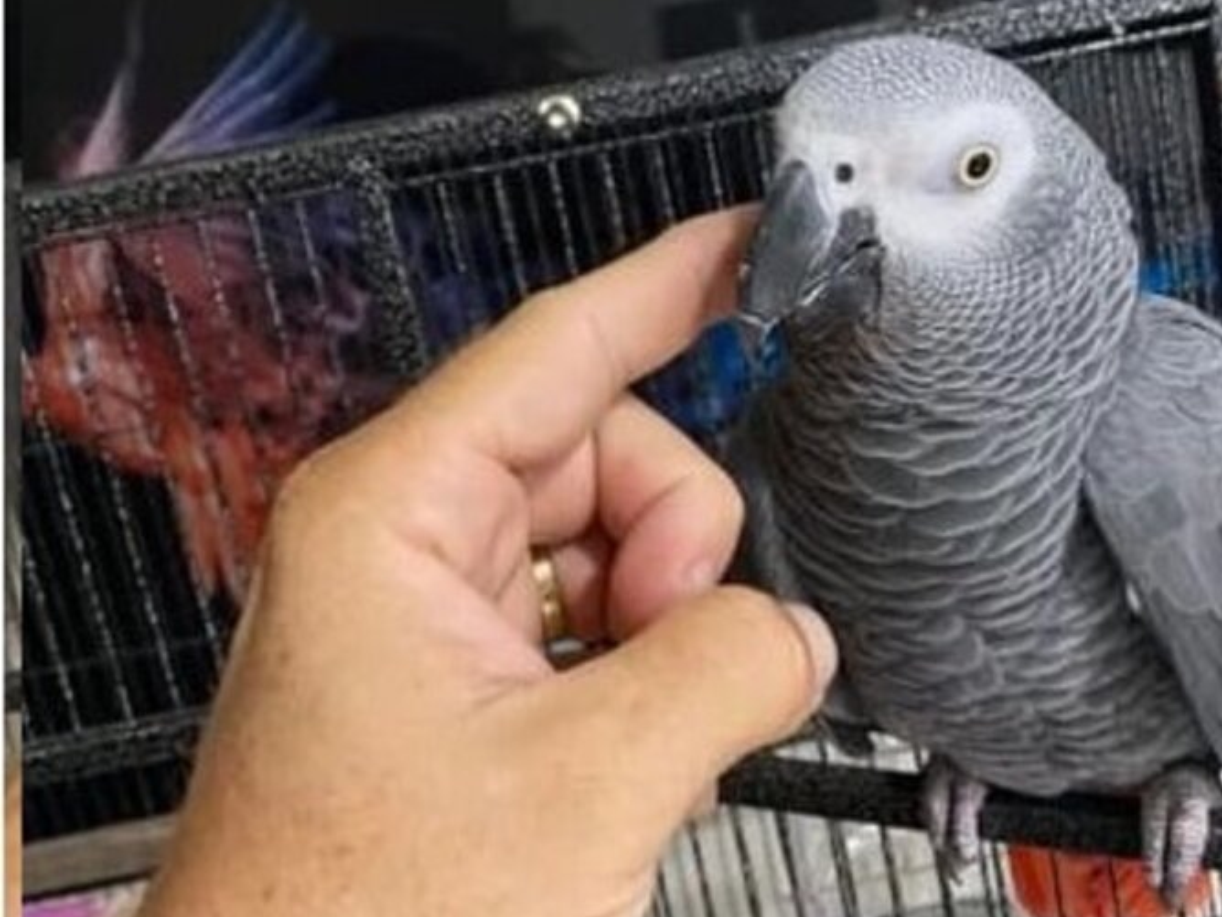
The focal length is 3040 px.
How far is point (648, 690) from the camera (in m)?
0.533
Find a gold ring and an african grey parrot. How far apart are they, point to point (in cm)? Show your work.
Gold ring: at (549, 597), depth: about 64.9 cm
African grey parrot: at (1016, 460), depth: about 69.9 cm
Offset across the image: about 10.8 cm
Depth offset = 69.9 - 64.9 = 5.0 cm
Straight-line distance = sqrt(offset across the image^2 + depth offset^2) = sqrt(10.8^2 + 5.0^2) = 11.9 cm
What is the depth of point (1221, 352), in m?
0.710
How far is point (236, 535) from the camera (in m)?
0.997
